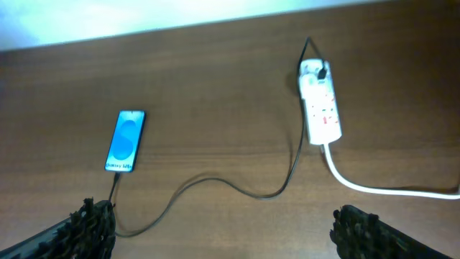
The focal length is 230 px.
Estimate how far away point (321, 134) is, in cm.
49.7
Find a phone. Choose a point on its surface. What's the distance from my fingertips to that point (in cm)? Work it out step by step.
Where the fingertips would meet: at (227, 214), depth: about 9.5 cm
Phone: at (122, 155), depth: about 56.2 cm
Ahead = object depth - fingertip depth = 56.2 - 9.5 = 46.7 cm
Right of the fingertips: about -25.5 cm
Down from the fingertips: about 2.9 cm
Distance = sqrt(ahead^2 + right^2 + down^2) = sqrt(46.7^2 + (-25.5)^2 + 2.9^2) = 53.3 cm
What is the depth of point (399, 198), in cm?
45.2
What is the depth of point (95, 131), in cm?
60.7
